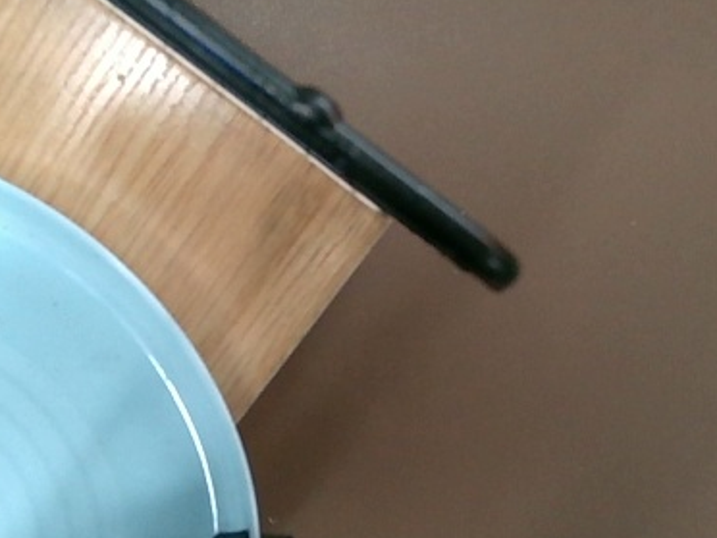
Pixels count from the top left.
**Question:** Give me the range from the camera to point x=345, y=432.
(A) 349 millimeters (B) 644 millimeters (C) 189 millimeters
**Answer:** A

**Question:** Give me the range from the camera to point x=91, y=153.
(A) 110 millimeters (B) 159 millimeters (C) 76 millimeters
**Answer:** B

**Question:** Give me the range from the camera to point x=513, y=403.
(A) 768 millimeters (B) 355 millimeters
**Answer:** B

